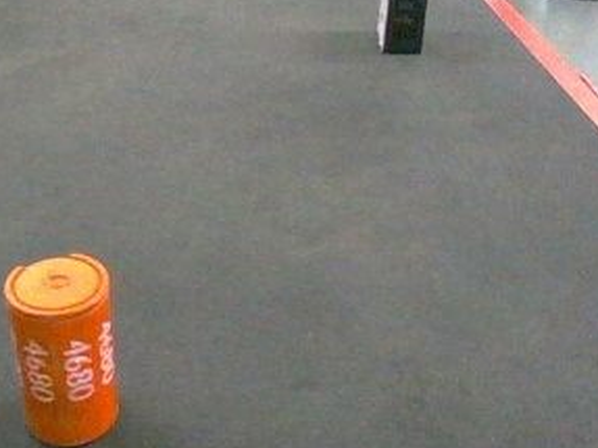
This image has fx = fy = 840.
Which one is farther, camera-wise: the orange cap @ 63,353 or the point at 153,219?

The point at 153,219

How far back from the lens is the point at 276,111? I need it in cm.

74.8 cm

Give me the direct distance from the point at 367,51 to the orange cap @ 63,353. I need it in cm.

63.5 cm

Along the viewing direction, how far away is the point at 367,51? I need it in cm.

91.0 cm

please estimate depth for the point at 251,342
I need it in cm.

45.7 cm

how far away is the point at 182,19 from the camera in this shot
I need it in cm.

97.1 cm

